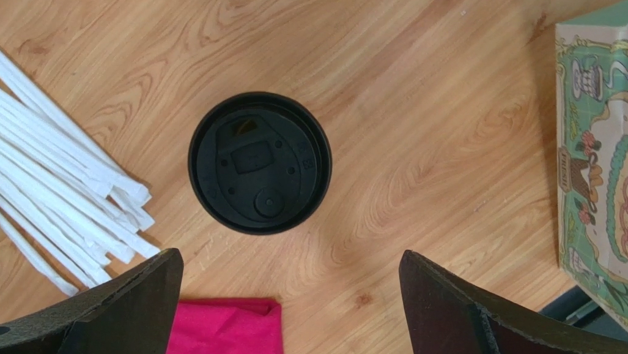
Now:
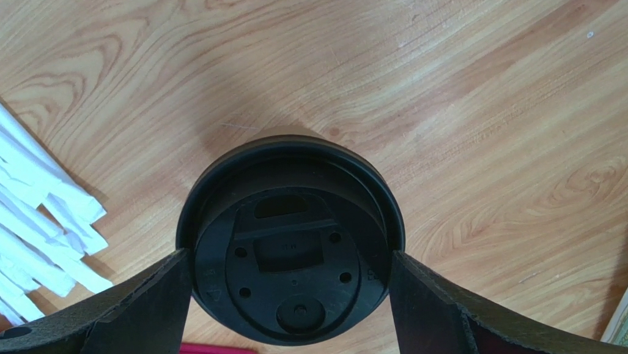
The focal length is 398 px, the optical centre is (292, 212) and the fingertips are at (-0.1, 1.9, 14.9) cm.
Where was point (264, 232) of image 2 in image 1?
[235, 146]
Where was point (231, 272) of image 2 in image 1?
[221, 178]
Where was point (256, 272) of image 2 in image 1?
[235, 175]
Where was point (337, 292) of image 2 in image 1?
[288, 182]
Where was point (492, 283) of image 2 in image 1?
[452, 214]
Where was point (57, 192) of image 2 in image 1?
[118, 184]
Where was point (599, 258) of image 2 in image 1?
[535, 180]
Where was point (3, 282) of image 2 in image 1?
[87, 259]
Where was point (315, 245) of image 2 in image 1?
[268, 153]
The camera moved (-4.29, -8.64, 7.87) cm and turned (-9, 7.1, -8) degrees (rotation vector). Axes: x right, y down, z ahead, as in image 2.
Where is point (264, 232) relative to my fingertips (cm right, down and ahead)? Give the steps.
Same point in image 1: (235, 146)
Lens distortion: small
Without the rotation = (235, 146) rotated by (9, -7.1, 8) degrees = (195, 66)
Parallax in y = 66 - 232 = -166 px
Pixels from centre = 66 - 212 = -146 px
Depth = (focal length × move down - pixels from centre × move ahead) / parallax = (398 × (-8.64) - (-146) × 7.87) / (-166) = (-3438.72 - (-1149.02)) / (-166) = -2289.7 / (-166) = 13.8 cm
Right of the camera = (x - centre x) × depth / focal length = (264 - 292) × 13.8 / 398 = -1.0 cm
Down from the camera = (y - centre y) × depth / focal length = (232 - 212) × 13.8 / 398 = 0.7 cm
Offset = (right, down, depth) - fingertips = (-1.0, 0.7, 13.8) - (-0.1, 1.9, 14.9) = (-0.9, -1.2, -1.1) cm
Between the fingers? maybe
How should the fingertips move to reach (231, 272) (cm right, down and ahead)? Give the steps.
Same point in image 1: (221, 178)
Lens distortion: small
Without the rotation = (221, 178) rotated by (9, -7.1, 8) degrees = (176, 98)
Parallax in y = 98 - 272 = -174 px
Pixels from centre = 98 - 212 = -114 px
Depth = (focal length × move down - pixels from centre × move ahead) / parallax = (398 × (-8.64) - (-114) × 7.87) / (-174) = (-3438.72 - (-897.18)) / (-174) = -2541.54 / (-174) = 14.6 cm
Right of the camera = (x - centre x) × depth / focal length = (231 - 292) × 14.6 / 398 = -2.2 cm
Down from the camera = (y - centre y) × depth / focal length = (272 - 212) × 14.6 / 398 = 2.2 cm
Offset = (right, down, depth) - fingertips = (-2.2, 2.2, 14.6) - (-0.1, 1.9, 14.9) = (-2.1, 0.3, -0.3) cm
Between the fingers? maybe
